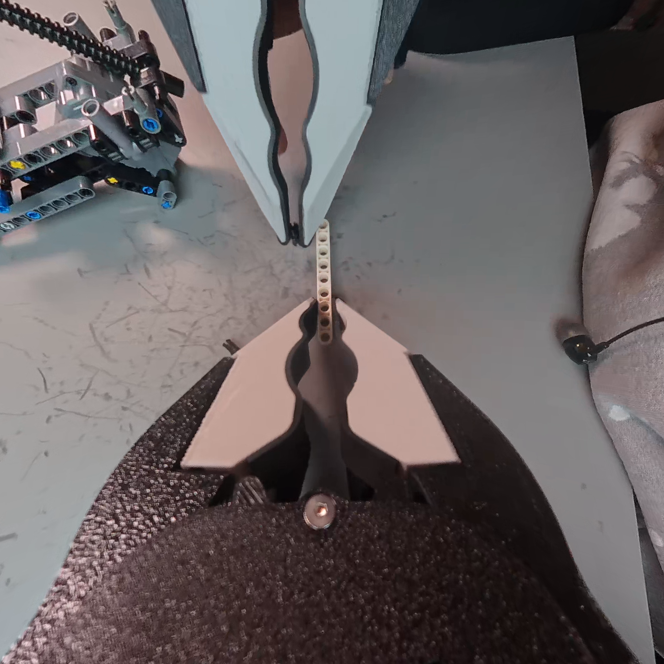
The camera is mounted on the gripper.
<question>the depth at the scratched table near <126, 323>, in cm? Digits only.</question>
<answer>15.4</answer>
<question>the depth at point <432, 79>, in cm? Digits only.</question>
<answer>18.5</answer>
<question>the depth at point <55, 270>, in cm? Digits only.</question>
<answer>16.0</answer>
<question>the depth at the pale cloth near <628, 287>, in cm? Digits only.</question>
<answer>12.8</answer>
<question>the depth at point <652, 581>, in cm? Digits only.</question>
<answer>13.4</answer>
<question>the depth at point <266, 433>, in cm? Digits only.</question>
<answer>7.0</answer>
